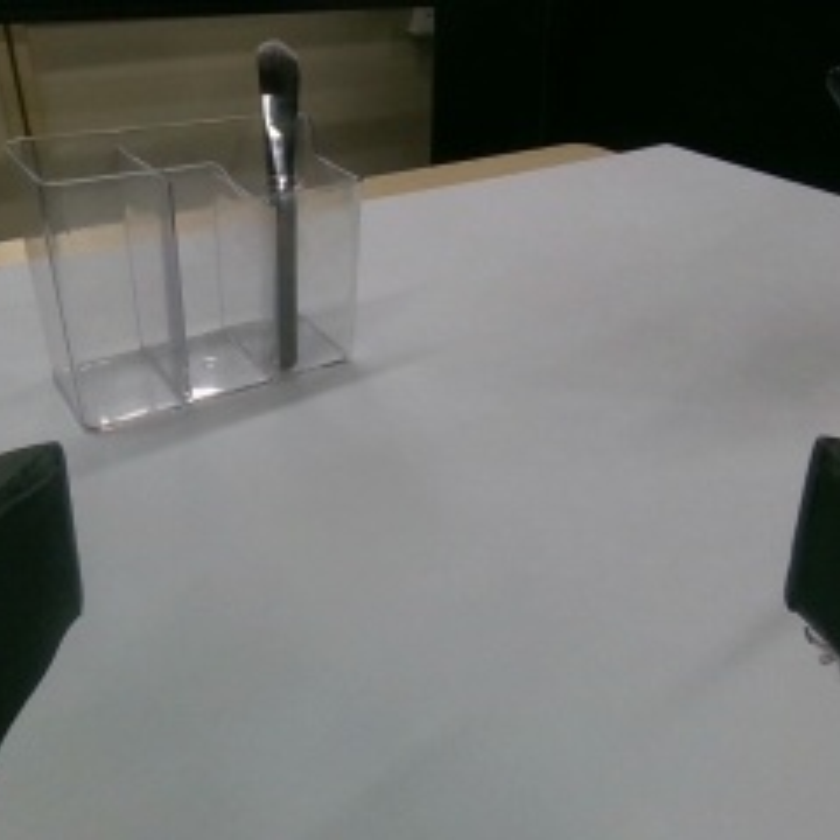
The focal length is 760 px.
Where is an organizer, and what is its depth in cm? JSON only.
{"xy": [152, 236], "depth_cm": 27.2}
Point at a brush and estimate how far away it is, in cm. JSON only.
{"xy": [278, 57], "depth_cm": 32.7}
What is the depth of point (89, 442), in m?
0.30
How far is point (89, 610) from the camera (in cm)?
22.9
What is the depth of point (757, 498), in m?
0.29
